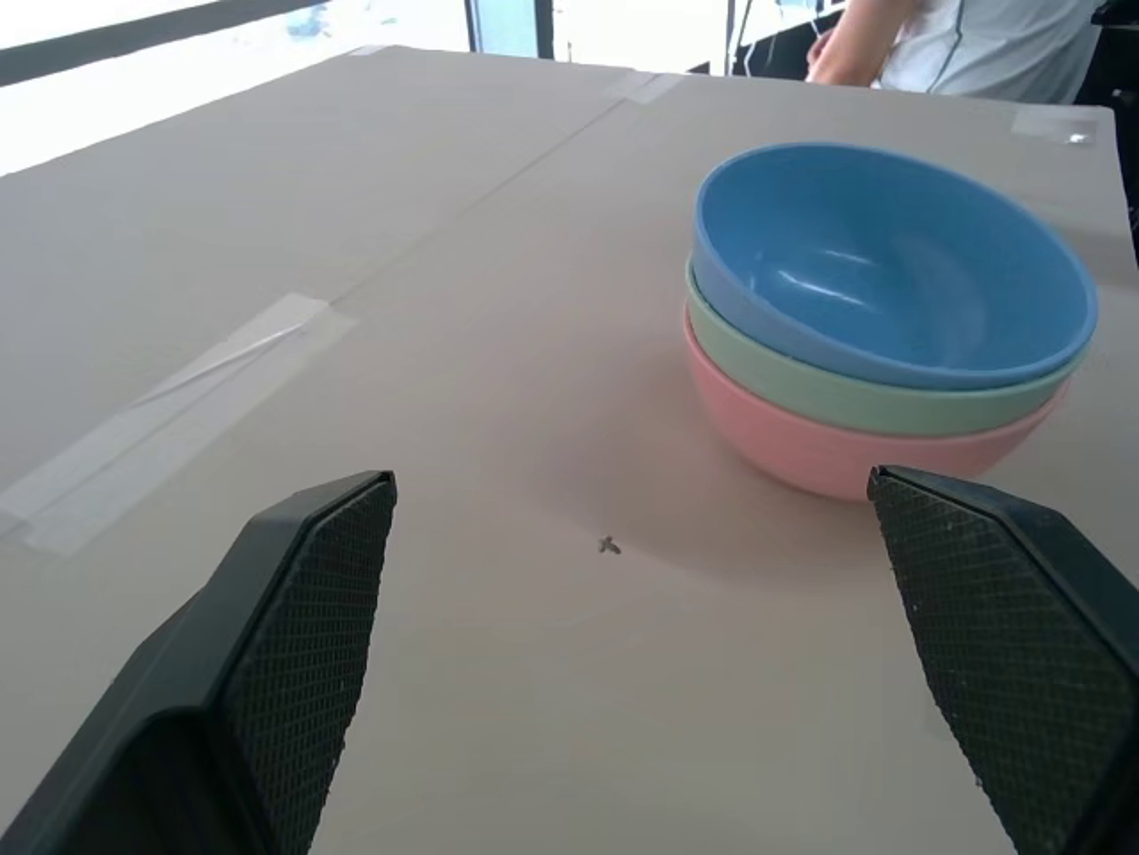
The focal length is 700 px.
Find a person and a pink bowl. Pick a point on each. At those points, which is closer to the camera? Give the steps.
Person: pixel (944, 40), depth ~ 88.7 cm
Pink bowl: pixel (810, 447), depth ~ 23.4 cm
Compare the depths: 23.4 < 88.7
Closer to the camera: pink bowl
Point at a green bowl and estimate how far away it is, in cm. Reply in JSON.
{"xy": [855, 390], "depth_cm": 21.0}
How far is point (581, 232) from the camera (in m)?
0.451
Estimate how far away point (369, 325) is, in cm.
38.0
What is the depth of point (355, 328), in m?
0.379
